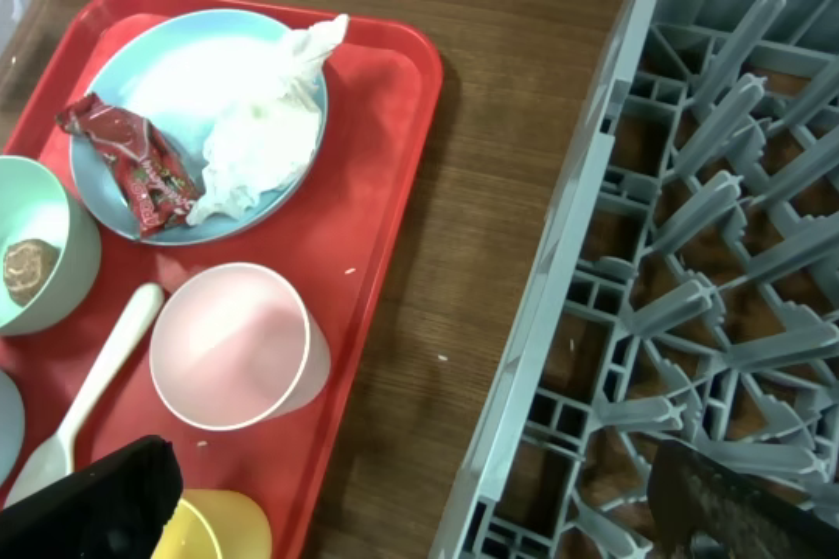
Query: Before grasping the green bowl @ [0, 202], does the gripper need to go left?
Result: Yes
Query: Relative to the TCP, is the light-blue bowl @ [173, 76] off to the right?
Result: No
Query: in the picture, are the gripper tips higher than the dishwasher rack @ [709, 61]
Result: No
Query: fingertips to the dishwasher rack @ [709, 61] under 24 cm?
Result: No
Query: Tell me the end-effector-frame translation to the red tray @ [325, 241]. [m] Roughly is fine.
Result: 0.06 m left / 0.04 m down / 0.24 m forward
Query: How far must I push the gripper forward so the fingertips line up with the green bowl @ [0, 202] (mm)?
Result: 252 mm
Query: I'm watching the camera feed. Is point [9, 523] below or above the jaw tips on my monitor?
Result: Below
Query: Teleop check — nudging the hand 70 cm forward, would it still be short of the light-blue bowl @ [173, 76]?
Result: No
